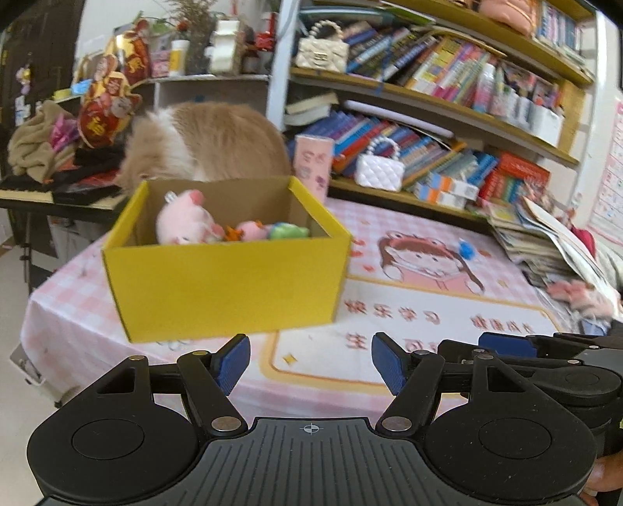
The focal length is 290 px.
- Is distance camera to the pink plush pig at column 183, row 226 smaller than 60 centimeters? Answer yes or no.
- yes
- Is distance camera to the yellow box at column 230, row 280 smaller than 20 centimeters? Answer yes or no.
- no
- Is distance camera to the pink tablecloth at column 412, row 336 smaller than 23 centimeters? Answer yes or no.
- no
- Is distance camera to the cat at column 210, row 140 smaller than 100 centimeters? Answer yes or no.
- yes
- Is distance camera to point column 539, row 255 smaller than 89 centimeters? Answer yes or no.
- yes
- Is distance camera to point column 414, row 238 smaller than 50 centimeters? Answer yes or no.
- no
